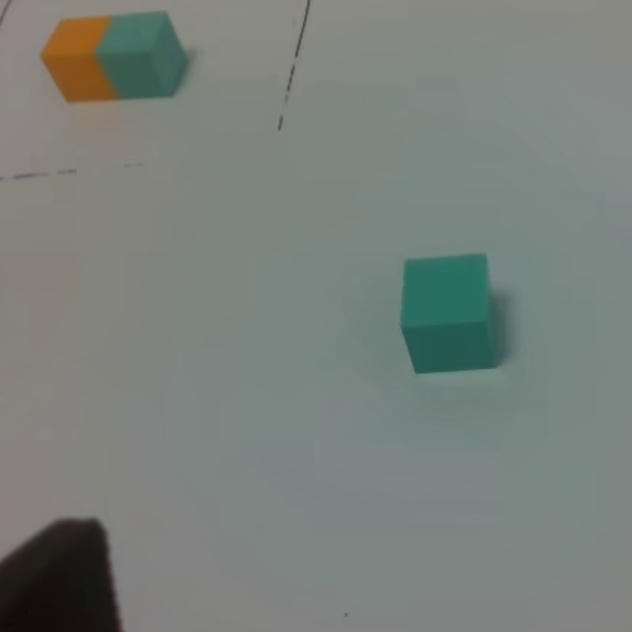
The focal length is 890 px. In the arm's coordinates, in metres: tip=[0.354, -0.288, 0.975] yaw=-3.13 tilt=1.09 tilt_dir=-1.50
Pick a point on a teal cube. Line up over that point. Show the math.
Teal cube: at (448, 312)
Where the gripper would land: below the picture
Error right in the picture ≈ -0.007 m
Error up in the picture ≈ 0.210 m
Picture right, in the arm's axes = (cos(yaw), sin(yaw)) = (cos(-3.13), sin(-3.13)) = (-1.000, -0.012)
Picture up, in the arm's axes = (-sin(yaw), cos(yaw)) = (0.012, -1.000)
Move = error right * picture right + error up * picture up = -0.007 * (-1.000, -0.012) + 0.210 * (0.012, -1.000) = (0.010, -0.210) m
New position = tip + move = (0.354, -0.288) + (0.010, -0.210) = (0.364, -0.498) m
Length of the move = sqrt(0.010^2 + (-0.210)^2) = 0.210 m
Lined up already (within 0.02 m)? 0.210 >= 0.02, so no
